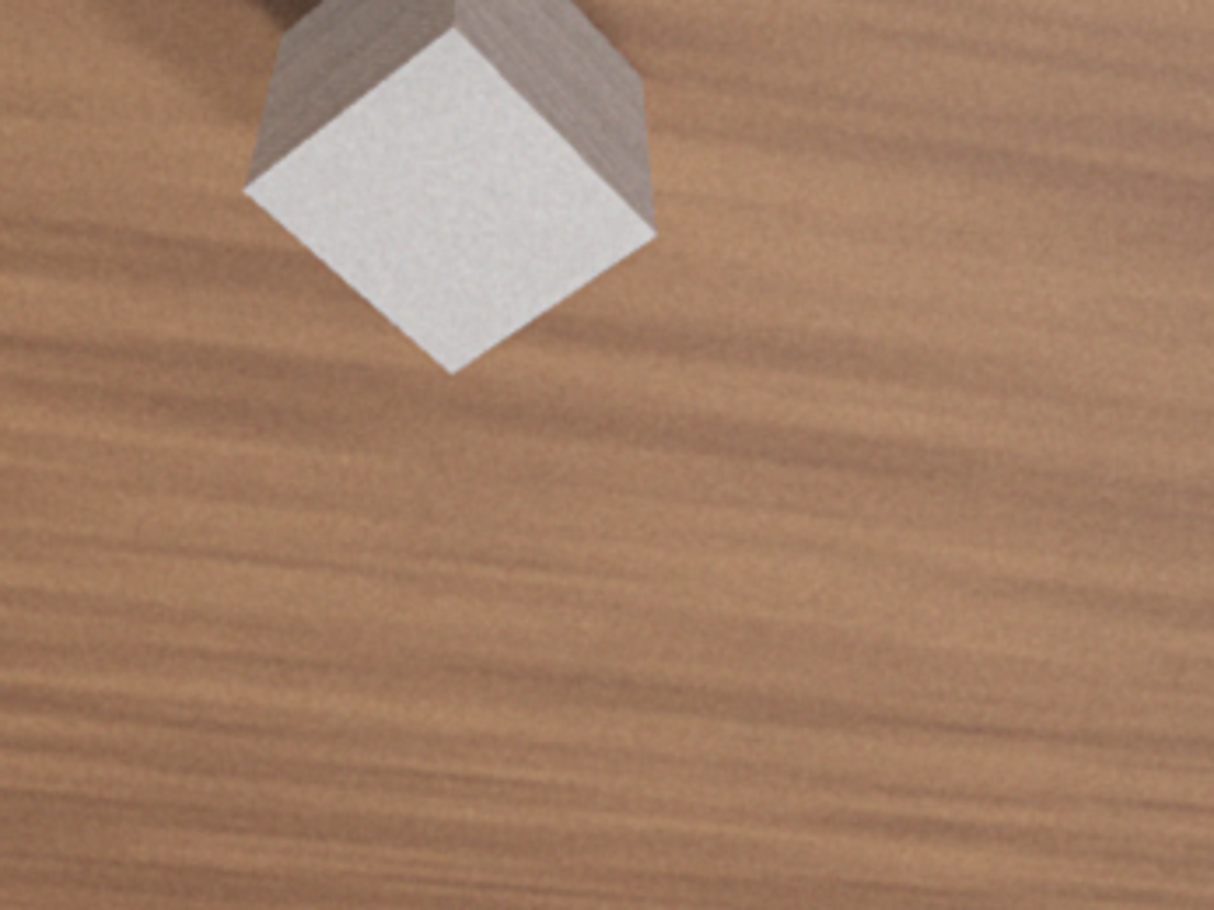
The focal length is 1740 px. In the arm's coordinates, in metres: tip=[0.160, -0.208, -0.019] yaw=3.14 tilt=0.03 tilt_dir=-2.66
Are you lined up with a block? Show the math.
Block: pixel (456, 138)
Spot straight below the gripper: (592, 216)
Error right in the picture ≈ -0.011 m
Error up in the picture ≈ 0.008 m
Picture right, in the arm's axes = (cos(yaw), sin(yaw)) = (cos(3.14), sin(3.14)) = (-1.000, 0.002)
Picture up, in the arm's axes = (-sin(yaw), cos(yaw)) = (-0.002, -1.000)
Move = error right × picture right + error up × picture up = -0.011 × (-1.000, 0.002) + 0.008 × (-0.002, -1.000) = (0.011, -0.008) m
Goal = tip + move = (0.160, -0.208) + (0.011, -0.008) = (0.171, -0.216) m
Length of the move = √(0.011² + (-0.008)²) = 0.014 m
Lined up (within 0.02 m)? 0.014 < 0.02, so yes
